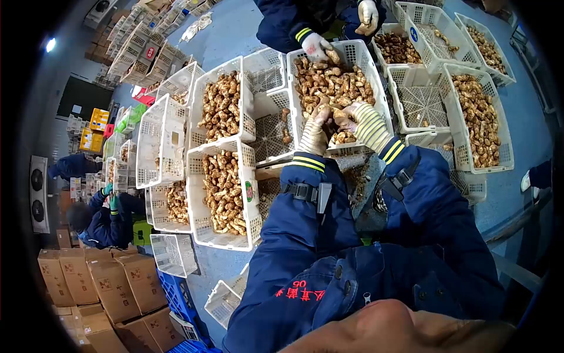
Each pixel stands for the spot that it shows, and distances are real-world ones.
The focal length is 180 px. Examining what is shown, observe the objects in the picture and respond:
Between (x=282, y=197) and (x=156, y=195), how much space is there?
1.130m

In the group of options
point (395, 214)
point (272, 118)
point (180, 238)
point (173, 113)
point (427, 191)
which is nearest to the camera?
point (427, 191)

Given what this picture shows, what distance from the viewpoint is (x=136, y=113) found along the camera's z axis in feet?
5.731

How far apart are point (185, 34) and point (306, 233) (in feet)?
9.311

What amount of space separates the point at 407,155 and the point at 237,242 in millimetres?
743

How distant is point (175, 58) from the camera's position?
1.108 meters

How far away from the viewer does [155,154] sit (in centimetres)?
90.5

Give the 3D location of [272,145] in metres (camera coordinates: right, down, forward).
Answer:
(-0.109, -0.165, 1.024)

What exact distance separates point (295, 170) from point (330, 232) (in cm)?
18.0

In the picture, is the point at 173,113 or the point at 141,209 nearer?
the point at 173,113

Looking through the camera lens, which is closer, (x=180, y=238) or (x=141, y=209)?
(x=180, y=238)

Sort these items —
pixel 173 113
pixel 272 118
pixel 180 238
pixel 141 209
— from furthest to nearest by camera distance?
pixel 141 209, pixel 180 238, pixel 272 118, pixel 173 113

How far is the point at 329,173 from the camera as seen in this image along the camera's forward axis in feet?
1.491

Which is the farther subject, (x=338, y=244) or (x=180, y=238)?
(x=180, y=238)

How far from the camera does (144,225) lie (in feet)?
4.053

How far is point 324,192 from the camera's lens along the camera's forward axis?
1.242 feet

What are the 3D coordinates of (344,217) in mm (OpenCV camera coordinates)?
(142, 115, 461)

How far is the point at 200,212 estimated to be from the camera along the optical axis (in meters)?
0.845

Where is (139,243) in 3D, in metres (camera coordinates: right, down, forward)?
(-1.462, 0.658, 1.161)

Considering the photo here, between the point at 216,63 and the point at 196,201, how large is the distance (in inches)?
48.84

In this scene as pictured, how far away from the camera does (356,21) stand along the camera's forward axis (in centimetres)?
50.2

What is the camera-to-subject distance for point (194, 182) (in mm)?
822

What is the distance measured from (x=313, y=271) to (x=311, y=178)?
0.644 ft
